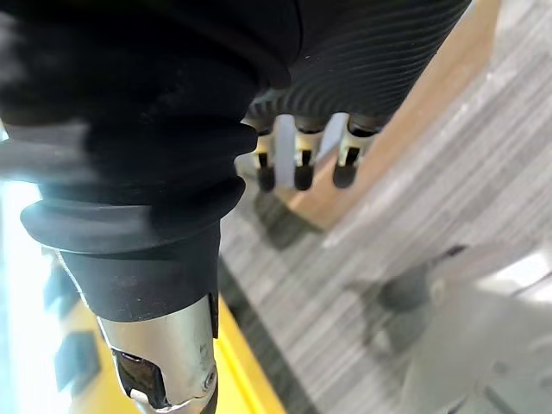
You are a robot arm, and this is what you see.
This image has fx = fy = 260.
The point at (369,245) appears at a camera distance of 52.6 centimetres.
The point at (169,325) appears at a camera distance of 7.3 centimetres.
The point at (317,388) appears at a camera distance of 51.3 centimetres.
The point at (177,231) appears at a camera distance of 5.9 centimetres.
The point at (279,92) appears at a camera distance of 7.7 centimetres.
